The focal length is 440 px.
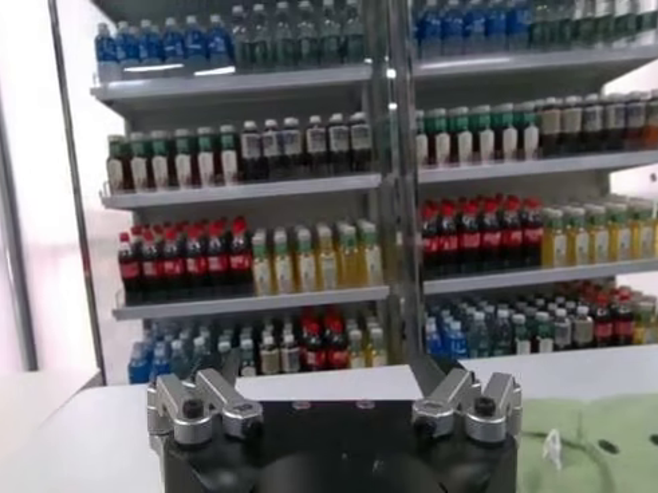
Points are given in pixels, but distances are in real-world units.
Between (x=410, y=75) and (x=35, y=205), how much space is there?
5.760 ft

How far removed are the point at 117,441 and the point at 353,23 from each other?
1.36 meters

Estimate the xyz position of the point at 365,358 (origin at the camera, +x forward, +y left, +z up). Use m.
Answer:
(1.455, -0.117, -0.366)

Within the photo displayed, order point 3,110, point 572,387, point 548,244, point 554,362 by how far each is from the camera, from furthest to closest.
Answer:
point 3,110 → point 548,244 → point 554,362 → point 572,387

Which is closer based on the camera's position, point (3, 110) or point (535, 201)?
point (535, 201)

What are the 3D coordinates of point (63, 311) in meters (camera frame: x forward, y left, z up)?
(2.026, 1.276, -0.312)

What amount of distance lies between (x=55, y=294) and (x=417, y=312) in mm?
1705

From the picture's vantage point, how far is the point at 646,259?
59.88 inches

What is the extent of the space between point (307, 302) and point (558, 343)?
2.762 feet

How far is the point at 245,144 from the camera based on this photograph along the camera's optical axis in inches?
54.70

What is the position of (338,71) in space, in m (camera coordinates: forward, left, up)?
(1.416, -0.028, 0.554)

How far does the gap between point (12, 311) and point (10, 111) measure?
92.0cm

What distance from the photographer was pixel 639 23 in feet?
4.97

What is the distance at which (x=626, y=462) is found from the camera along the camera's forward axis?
1.198 feet

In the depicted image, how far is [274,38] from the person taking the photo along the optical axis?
4.577 ft

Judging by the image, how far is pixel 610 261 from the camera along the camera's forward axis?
4.983 ft

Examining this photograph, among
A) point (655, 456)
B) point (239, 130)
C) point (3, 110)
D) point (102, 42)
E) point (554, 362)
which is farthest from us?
point (3, 110)

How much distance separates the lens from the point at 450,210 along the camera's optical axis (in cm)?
149.4

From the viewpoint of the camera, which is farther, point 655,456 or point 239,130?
point 239,130

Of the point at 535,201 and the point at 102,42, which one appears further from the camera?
the point at 535,201

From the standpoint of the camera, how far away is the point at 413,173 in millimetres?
1327

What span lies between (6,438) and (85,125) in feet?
3.77

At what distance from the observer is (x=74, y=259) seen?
2003mm
